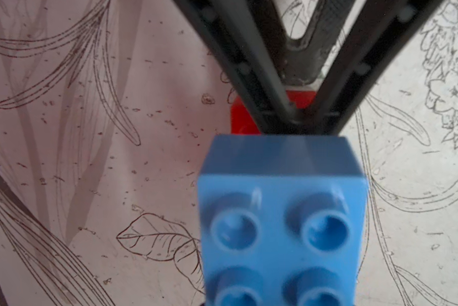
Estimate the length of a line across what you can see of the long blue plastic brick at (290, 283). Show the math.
True size ≈ 2.9 cm
Edges: (205, 283), (355, 284)
Size in pixels = sqrt((355 - 205)^2 + (284 - 283)^2) = 150 px
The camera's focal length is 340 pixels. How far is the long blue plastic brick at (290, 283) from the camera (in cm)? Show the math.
Depth = focal length * true size / size in pixels = 340 * 2.9 / 150 = 6.6 cm
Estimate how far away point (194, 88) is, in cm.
15.9
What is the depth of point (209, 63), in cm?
15.5
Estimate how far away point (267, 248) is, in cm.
6.5
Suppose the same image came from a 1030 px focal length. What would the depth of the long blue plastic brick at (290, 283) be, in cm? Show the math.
Depth = focal length * true size / size in pixels = 1030 * 2.9 / 150 = 19.9 cm
